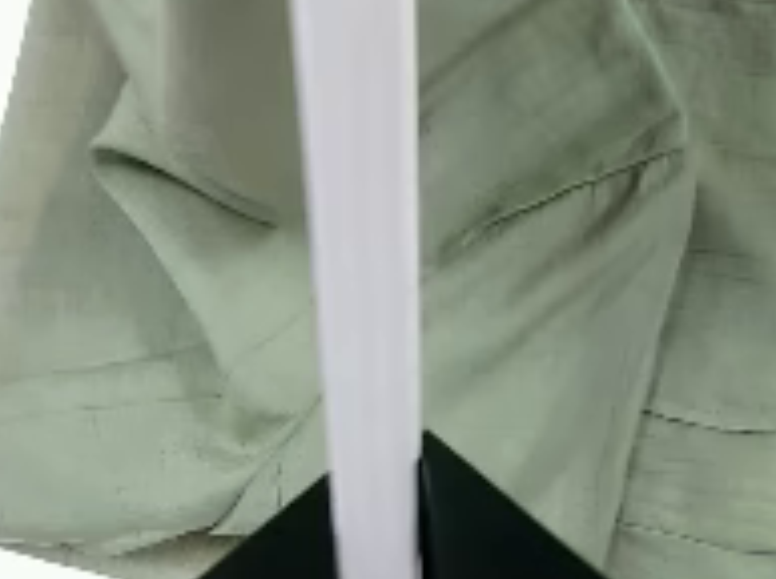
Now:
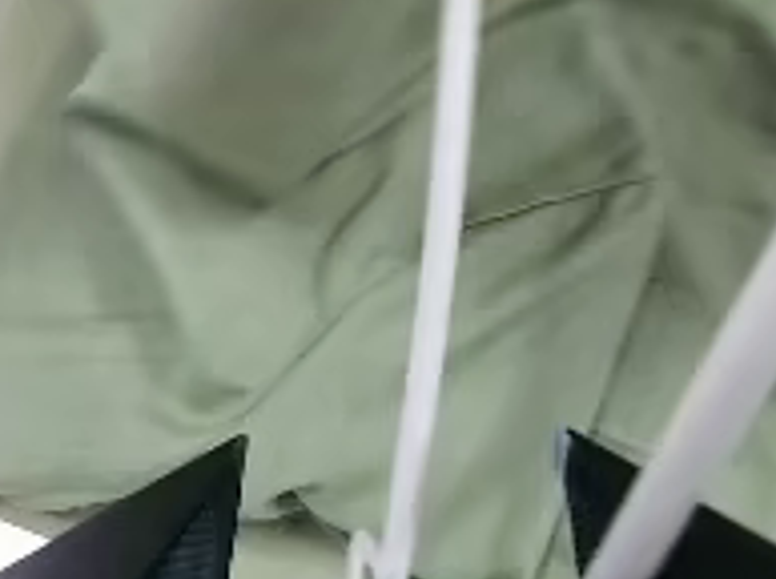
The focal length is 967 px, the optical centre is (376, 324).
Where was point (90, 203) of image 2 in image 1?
[120, 248]
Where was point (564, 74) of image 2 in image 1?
[577, 54]
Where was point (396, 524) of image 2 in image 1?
hidden
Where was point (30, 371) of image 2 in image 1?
[81, 419]
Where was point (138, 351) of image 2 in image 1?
[182, 388]
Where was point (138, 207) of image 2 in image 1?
[166, 246]
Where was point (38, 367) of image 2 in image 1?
[88, 415]
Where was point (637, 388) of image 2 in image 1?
[689, 364]
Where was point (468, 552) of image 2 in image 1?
hidden
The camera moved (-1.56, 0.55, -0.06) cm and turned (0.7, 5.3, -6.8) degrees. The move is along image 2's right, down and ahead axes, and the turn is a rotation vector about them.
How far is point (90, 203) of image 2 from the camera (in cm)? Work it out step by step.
In image 1: (120, 248)
Lens distortion: small
Without the rotation = (120, 248) rotated by (-0.7, -5.3, 6.8) degrees = (33, 222)
Shift in x = 33 - 90 = -57 px
Pixels from centre = 33 - 376 = -343 px
Depth = (focal length * move right - pixels from centre * move ahead) / shift = (967 * (-1.56) - (-343) * (-0.06)) / (-57) = (-1508.52 - 20.58) / (-57) = -1529.1 / (-57) = 26.8 cm
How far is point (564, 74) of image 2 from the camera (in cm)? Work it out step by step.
In image 1: (577, 54)
Lens distortion: small
Without the rotation = (577, 54) rotated by (-0.7, -5.3, 6.8) degrees = (514, 91)
Shift in x = 514 - 564 = -50 px
Pixels from centre = 514 - 376 = 138 px
Depth = (focal length * move right - pixels from centre * move ahead) / shift = (967 * (-1.56) - 138 * (-0.06)) / (-50) = (-1508.52 - (-8.28)) / (-50) = -1500.24 / (-50) = 30.0 cm
